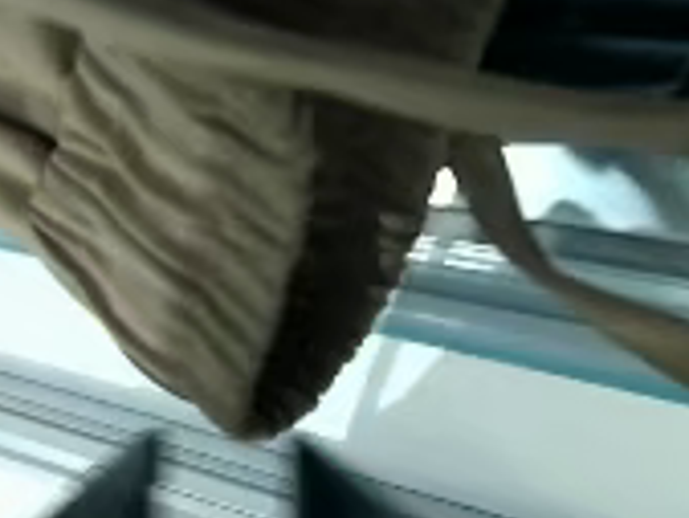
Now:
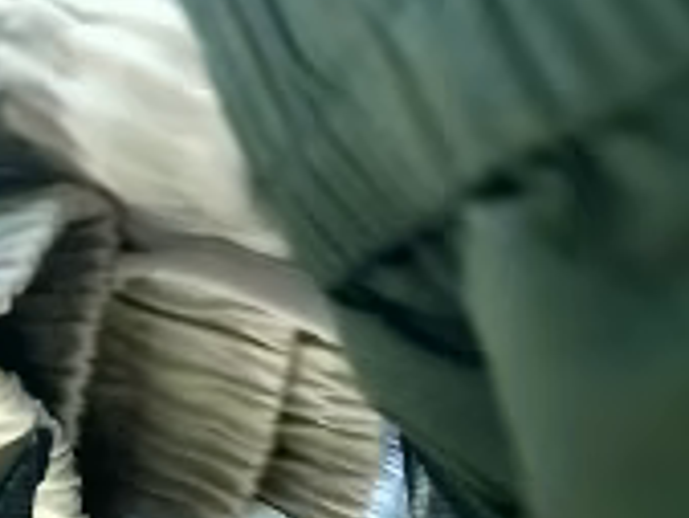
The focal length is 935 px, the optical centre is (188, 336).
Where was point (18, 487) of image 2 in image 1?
on the gripper
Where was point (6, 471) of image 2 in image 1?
on the gripper
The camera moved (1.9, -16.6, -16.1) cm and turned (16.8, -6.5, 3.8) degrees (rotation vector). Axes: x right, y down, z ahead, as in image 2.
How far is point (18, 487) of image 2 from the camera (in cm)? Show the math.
In image 1: it moves with the camera, so can't triangulate
Estimated depth ≈ 14.9 cm
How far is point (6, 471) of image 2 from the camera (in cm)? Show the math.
In image 1: it moves with the camera, so can't triangulate
Estimated depth ≈ 14.7 cm
